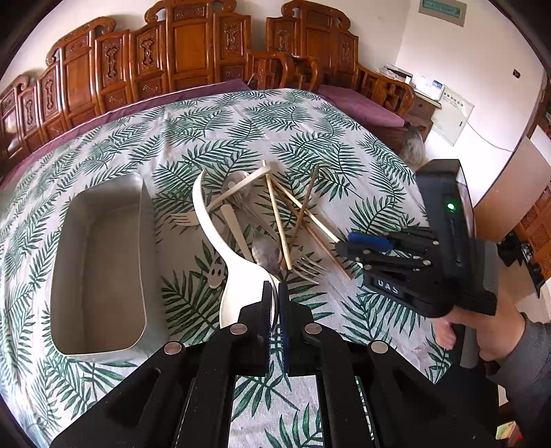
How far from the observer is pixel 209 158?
327 mm

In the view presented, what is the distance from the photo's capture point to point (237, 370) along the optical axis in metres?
0.065

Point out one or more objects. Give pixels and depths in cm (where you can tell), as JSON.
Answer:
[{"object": "large cream ladle spoon", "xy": [210, 227]}, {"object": "grey rectangular tray", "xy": [100, 261], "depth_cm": 19.4}]

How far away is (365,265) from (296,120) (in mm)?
403

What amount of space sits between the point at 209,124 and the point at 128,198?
0.853 ft

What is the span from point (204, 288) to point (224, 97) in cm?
56.2

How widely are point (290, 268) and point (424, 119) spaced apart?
1712mm

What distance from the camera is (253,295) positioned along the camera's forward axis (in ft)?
0.481

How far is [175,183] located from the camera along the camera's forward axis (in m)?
0.286

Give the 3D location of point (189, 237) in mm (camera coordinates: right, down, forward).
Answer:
(-100, 3, 235)

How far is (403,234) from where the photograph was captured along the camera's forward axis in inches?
8.36

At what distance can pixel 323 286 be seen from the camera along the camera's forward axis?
8.57 inches

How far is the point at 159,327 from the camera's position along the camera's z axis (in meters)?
0.150

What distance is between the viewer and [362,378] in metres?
0.061

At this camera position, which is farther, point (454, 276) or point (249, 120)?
point (249, 120)

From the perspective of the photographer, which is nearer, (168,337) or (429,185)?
(429,185)

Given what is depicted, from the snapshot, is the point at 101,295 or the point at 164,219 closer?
the point at 101,295

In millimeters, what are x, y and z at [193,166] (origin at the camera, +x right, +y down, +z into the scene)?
(-130, -109, 309)
